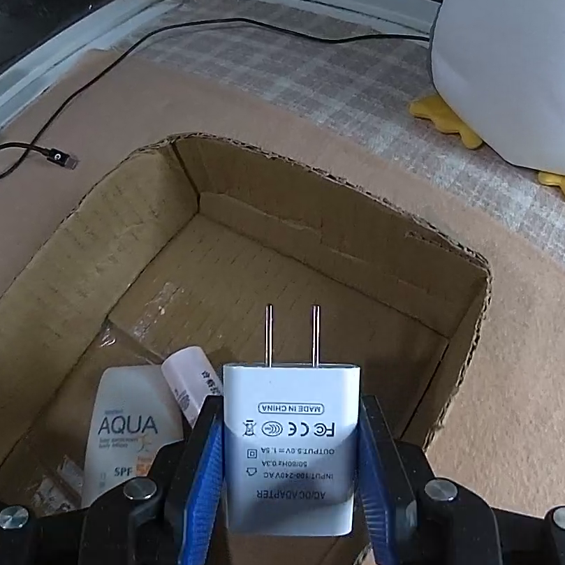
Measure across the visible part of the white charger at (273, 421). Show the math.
Real size ≈ 3.3 cm
Edges: (224, 421), (357, 421)
Size in the image = 357 - 224 = 133 px
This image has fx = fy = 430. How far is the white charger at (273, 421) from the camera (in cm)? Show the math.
Depth = focal length * real size / size in the image = 430 * 3.3 / 133 = 10.7 cm
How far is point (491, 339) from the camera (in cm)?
19.1
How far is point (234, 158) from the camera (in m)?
0.188
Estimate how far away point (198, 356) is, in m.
0.179
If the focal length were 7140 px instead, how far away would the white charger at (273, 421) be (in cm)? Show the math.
Depth = focal length * real size / size in the image = 7140 * 3.3 / 133 = 177.2 cm
